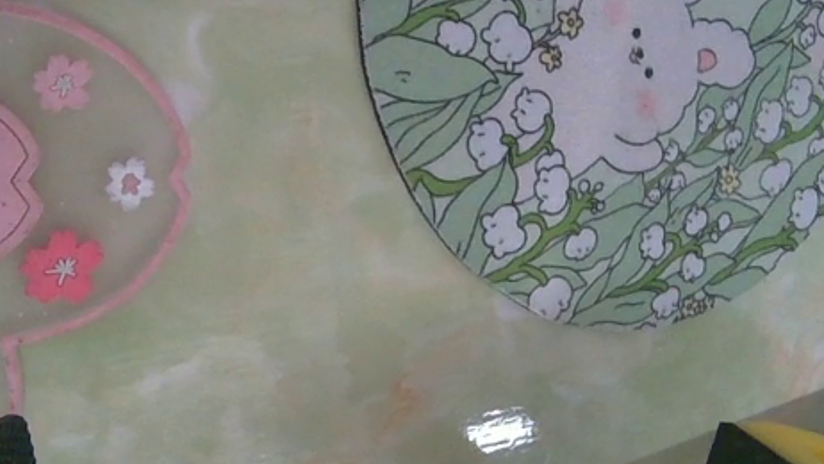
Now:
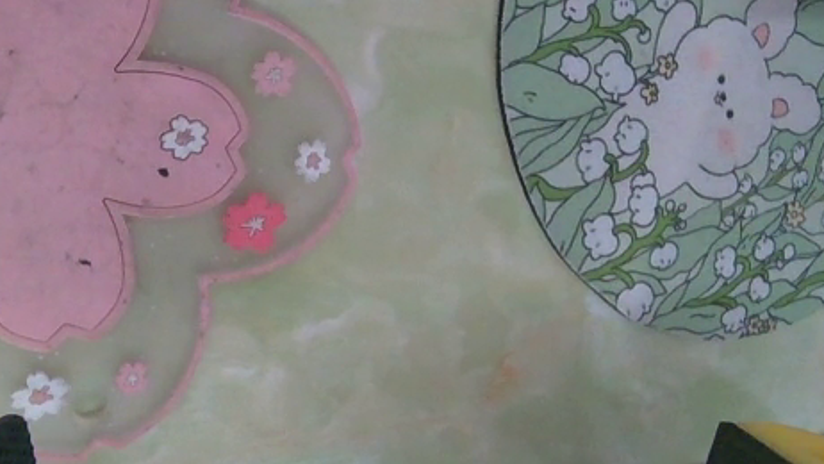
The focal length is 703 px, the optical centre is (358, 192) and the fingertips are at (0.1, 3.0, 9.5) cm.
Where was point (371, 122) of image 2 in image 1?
[202, 129]
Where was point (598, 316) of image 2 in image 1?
[508, 321]
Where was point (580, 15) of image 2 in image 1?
out of view
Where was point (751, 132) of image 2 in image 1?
[675, 92]
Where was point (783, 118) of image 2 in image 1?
[711, 71]
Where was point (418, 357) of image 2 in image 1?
[295, 394]
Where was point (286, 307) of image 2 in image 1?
[121, 359]
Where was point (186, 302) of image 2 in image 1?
out of view
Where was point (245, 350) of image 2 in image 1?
[76, 414]
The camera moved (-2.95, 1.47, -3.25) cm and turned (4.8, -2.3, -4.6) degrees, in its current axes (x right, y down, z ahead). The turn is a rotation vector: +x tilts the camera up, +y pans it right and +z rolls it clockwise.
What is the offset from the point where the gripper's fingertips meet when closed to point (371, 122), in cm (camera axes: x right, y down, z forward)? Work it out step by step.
Match in image 1: (202, 129)
Lens distortion: small
With the camera's turn undone = (202, 129) rotated by (-4.8, 2.3, 4.6) degrees = (235, 177)
Disparity in x = 235 − 371 = -136 px
Pixels from centre = 235 − 358 = -123 px
Depth = (focal length × move right − pixels from centre × move ahead) / disparity = (703 × (-2.95) − (-123) × (-3.25)) / (-136) = (-2073.85 − 399.75) / (-136) = -2473.6 / (-136) = 18.2 cm
Right of the camera = (x − centre x) × depth / focal length = (371 − 358) × 18.2 / 703 = 0.3 cm
Down from the camera = (y − centre y) × depth / focal length = (122 − 192) × 18.2 / 703 = -1.8 cm
From the fingertips = (right, down, depth) − fingertips = (0.3, -1.8, 18.2) − (0.1, 3.0, 9.5) = (0.2, -4.8, 8.7) cm
Is that point where the fingertips would close? no
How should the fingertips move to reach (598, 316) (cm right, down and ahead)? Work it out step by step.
Match in image 1: (508, 321)
Lens distortion: small
With the camera's turn undone = (508, 321) rotated by (-4.8, 2.3, 4.6) degrees = (527, 398)
Disparity in y = 398 − 316 = 82 px
Pixels from centre = 398 − 192 = 206 px
Depth = (focal length × move down − pixels from centre × move ahead) / disparity = (703 × 1.47 − 206 × (-3.25)) / 82 = (1033.41 − (-669.5)) / 82 = 1702.91 / 82 = 20.8 cm
Right of the camera = (x − centre x) × depth / focal length = (598 − 358) × 20.8 / 703 = 7.1 cm
Down from the camera = (y − centre y) × depth / focal length = (316 − 192) × 20.8 / 703 = 3.7 cm
From the fingertips = (right, down, depth) − fingertips = (7.1, 3.7, 20.8) − (0.1, 3.0, 9.5) = (7.0, 0.7, 11.3) cm
Is that point where the fingertips would close? no
